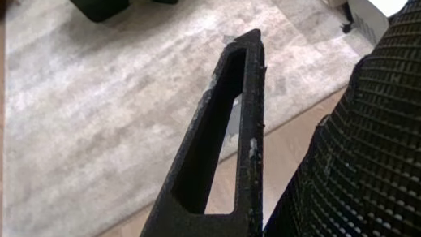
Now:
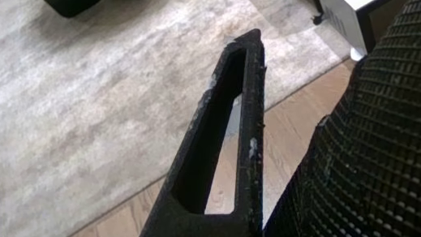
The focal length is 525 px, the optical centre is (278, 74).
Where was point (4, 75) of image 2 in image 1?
[33, 77]
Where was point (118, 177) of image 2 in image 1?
[143, 180]
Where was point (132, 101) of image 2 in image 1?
[159, 106]
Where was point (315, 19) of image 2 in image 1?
[344, 28]
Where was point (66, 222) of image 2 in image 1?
[90, 224]
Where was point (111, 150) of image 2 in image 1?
[137, 153]
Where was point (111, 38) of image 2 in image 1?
[139, 43]
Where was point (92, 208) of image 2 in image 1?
[117, 210]
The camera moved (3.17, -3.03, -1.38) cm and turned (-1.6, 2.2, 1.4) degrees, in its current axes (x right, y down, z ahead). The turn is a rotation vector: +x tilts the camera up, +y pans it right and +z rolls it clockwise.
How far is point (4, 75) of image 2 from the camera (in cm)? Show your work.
Match in image 1: (33, 77)
Lens distortion: small
Without the rotation = (33, 77) rotated by (1.6, -2.2, -1.4) degrees = (8, 69)
Disparity in y = 69 - 75 = -6 px, too small to triangulate
Estimated depth ≈ 286.9 cm
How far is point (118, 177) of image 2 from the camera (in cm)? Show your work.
Match in image 1: (143, 180)
Lens distortion: small
Without the rotation = (143, 180) rotated by (1.6, -2.2, -1.4) degrees = (125, 169)
Disparity in y = 169 - 177 = -8 px, too small to triangulate
Estimated depth ≈ 202.3 cm
